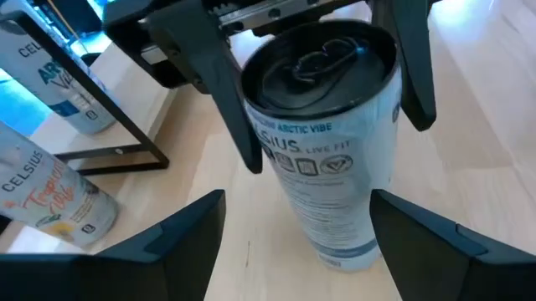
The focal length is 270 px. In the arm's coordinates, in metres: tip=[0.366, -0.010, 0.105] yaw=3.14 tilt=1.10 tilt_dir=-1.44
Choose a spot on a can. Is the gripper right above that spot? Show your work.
Can: at (51, 200)
Where the gripper would land: (326, 283)
Offset right in the picture ~ -0.209 m
Offset up in the picture ~ 0.061 m
Picture right, in the arm's axes = (cos(yaw), sin(yaw)) = (cos(3.14), sin(3.14)) = (-1.000, 0.002)
Picture up, in the arm's axes = (-sin(yaw), cos(yaw)) = (-0.002, -1.000)
Move = offset right * picture right + offset up * picture up = -0.209 * (-1.000, 0.002) + 0.061 * (-0.002, -1.000) = (0.209, -0.061) m
New position = tip + move = (0.366, -0.010) + (0.209, -0.061) = (0.575, -0.071) m
Length of the move = sqrt(0.209**2 + (-0.061)**2) = 0.218 m
Lined up (within 0.02 m)? 0.218 >= 0.02, so no
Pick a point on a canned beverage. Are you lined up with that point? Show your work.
Canned beverage: at (322, 78)
Where the gripper would land: (326, 283)
Offset right in the picture ~ 0.019 m
Offset up in the picture ~ 0.021 m
Picture right, in the arm's axes = (cos(yaw), sin(yaw)) = (cos(3.14), sin(3.14)) = (-1.000, 0.002)
Picture up, in the arm's axes = (-sin(yaw), cos(yaw)) = (-0.002, -1.000)
Move = offset right * picture right + offset up * picture up = 0.019 * (-1.000, 0.002) + 0.021 * (-0.002, -1.000) = (-0.019, -0.021) m
New position = tip + move = (0.366, -0.010) + (-0.019, -0.021) = (0.347, -0.031) m
Length of the move = sqrt((-0.019)**2 + (-0.021)**2) = 0.028 m
Lined up (within 0.02 m)? 0.028 >= 0.02, so no
